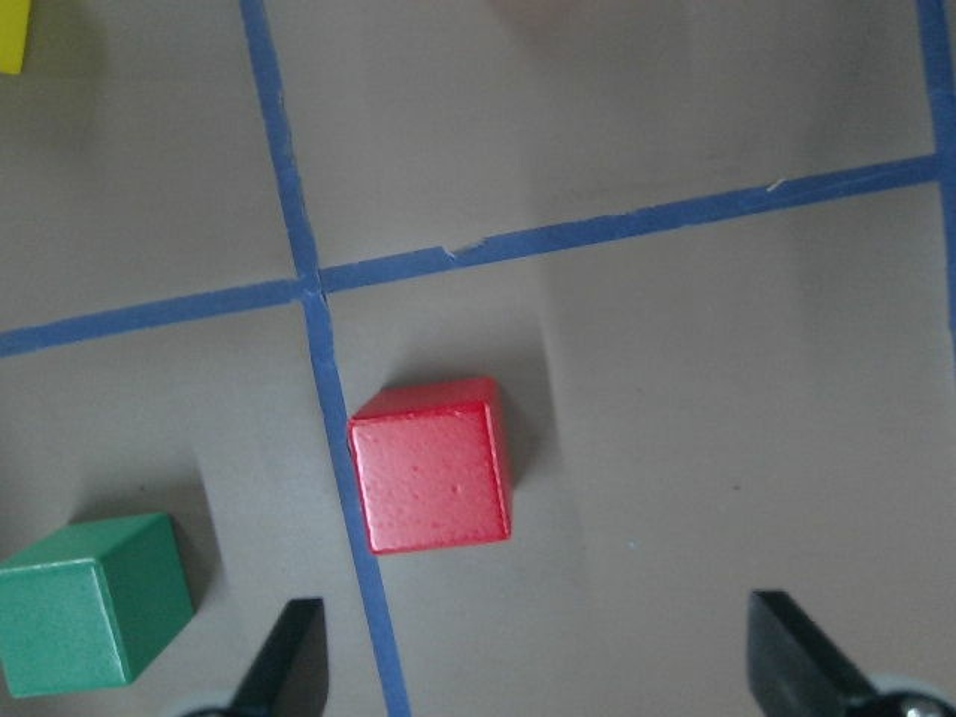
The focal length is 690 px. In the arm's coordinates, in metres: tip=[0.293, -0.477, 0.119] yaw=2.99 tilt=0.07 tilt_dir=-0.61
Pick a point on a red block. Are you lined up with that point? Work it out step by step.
Red block: pixel (429, 456)
Spot straight below the gripper: (531, 478)
Gap right in the picture ≈ -0.033 m
Gap up in the picture ≈ 0.020 m
Picture right, in the arm's axes = (cos(yaw), sin(yaw)) = (cos(2.99), sin(2.99)) = (-0.989, 0.151)
Picture up, in the arm's axes = (-sin(yaw), cos(yaw)) = (-0.151, -0.989)
Move = gap right * picture right + gap up * picture up = -0.033 * (-0.989, 0.151) + 0.020 * (-0.151, -0.989) = (0.030, -0.025) m
Target = tip + move = (0.293, -0.477) + (0.030, -0.025) = (0.323, -0.502) m
Distance to move = sqrt(0.030^2 + (-0.025)^2) = 0.039 m
Lined up (within 0.02 m)? 0.039 >= 0.02, so no
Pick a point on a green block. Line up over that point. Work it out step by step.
Green block: pixel (94, 598)
Spot straight below the gripper: (531, 478)
Gap right in the picture ≈ -0.154 m
Gap up in the picture ≈ -0.030 m
Picture right, in the arm's axes = (cos(yaw), sin(yaw)) = (cos(2.99), sin(2.99)) = (-0.989, 0.151)
Picture up, in the arm's axes = (-sin(yaw), cos(yaw)) = (-0.151, -0.989)
Move = gap right * picture right + gap up * picture up = -0.154 * (-0.989, 0.151) + (-0.030) * (-0.151, -0.989) = (0.157, 0.006) m
Target = tip + move = (0.293, -0.477) + (0.157, 0.006) = (0.450, -0.471) m
Distance to move = sqrt(0.157^2 + 0.006^2) = 0.157 m
Lined up before moving (within 0.02 m)? 0.157 >= 0.02, so no
